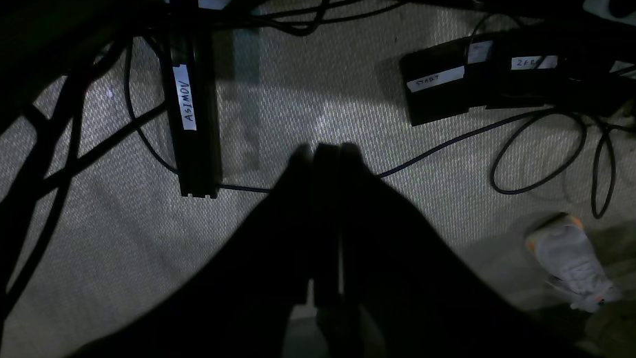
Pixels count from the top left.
(1) In this picture, how far from the camera is the surface at x=270, y=7? (in cm) Tell me briefly.
Solution: Close to 49.5 centimeters.
(2) Give the depth of the surface at x=599, y=211 relative to the camera. (in cm) Tell me briefly.
Solution: 70.5 centimeters or so.
(3) Which one is closer to the lens, the surface at x=472, y=218 or the surface at x=546, y=115, in this image? Tell me briefly.
Solution: The surface at x=546, y=115 is nearer the lens.
(4) Give me the range from the camera to the surface at x=236, y=214. (in cm) Tell me briefly.
Solution: Somewhere near 63.4 centimeters.
